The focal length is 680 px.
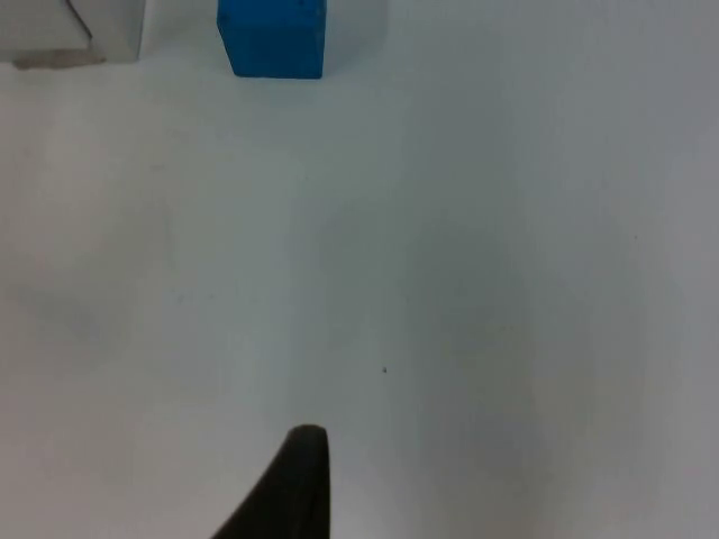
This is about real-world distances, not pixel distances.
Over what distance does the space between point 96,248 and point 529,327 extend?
234 mm

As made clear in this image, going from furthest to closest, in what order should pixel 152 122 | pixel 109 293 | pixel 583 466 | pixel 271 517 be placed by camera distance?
pixel 152 122
pixel 109 293
pixel 583 466
pixel 271 517

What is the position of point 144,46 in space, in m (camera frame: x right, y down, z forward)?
(-0.125, -0.142, 0.402)

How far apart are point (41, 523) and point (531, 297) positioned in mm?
268

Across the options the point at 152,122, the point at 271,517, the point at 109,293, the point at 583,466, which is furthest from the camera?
the point at 152,122

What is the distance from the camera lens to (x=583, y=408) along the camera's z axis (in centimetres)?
34.3

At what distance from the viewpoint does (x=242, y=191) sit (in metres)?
0.377

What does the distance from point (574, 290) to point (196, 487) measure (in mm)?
216

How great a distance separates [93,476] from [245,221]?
0.150 metres

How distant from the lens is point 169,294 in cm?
36.3

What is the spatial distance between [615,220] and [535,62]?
0.104 metres

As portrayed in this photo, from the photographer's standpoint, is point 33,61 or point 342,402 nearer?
point 342,402

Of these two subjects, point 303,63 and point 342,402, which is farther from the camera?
point 303,63

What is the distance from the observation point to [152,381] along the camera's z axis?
1.150ft

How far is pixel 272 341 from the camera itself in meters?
0.355

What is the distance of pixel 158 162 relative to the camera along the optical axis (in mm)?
383

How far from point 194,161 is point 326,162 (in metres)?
0.073

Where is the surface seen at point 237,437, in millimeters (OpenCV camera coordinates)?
(-60, 74, 342)

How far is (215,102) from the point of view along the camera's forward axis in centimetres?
39.2

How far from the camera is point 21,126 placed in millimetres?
391

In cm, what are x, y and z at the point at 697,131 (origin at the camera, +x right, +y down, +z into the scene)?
(18.7, -8.7, 38.1)

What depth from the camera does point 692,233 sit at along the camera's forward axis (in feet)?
1.200

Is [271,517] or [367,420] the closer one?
[271,517]
